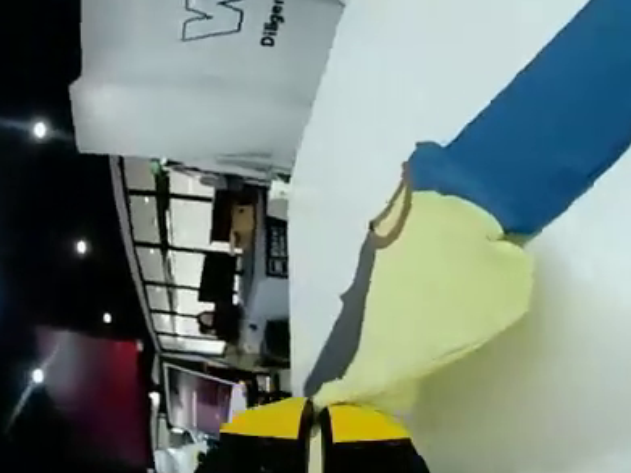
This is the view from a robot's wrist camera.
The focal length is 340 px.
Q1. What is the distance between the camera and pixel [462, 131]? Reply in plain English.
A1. Relative to the camera, pixel [462, 131] sits at a depth of 333 mm.

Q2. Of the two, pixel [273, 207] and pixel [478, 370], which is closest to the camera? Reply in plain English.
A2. Of the two, pixel [273, 207] and pixel [478, 370], the one nearest the camera is pixel [478, 370].

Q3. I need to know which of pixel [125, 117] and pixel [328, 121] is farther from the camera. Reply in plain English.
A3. Between pixel [125, 117] and pixel [328, 121], the greater distance from the camera belongs to pixel [125, 117].

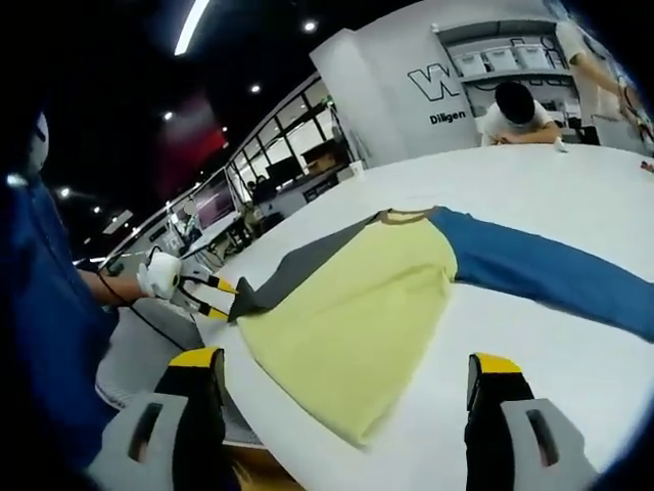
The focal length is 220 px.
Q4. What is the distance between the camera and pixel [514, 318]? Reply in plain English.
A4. Relative to the camera, pixel [514, 318] sits at a depth of 153 mm.

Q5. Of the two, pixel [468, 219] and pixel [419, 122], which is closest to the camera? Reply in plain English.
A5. Of the two, pixel [468, 219] and pixel [419, 122], the one nearest the camera is pixel [468, 219].

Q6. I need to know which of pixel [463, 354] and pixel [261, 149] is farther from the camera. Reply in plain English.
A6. Between pixel [463, 354] and pixel [261, 149], the greater distance from the camera belongs to pixel [261, 149].

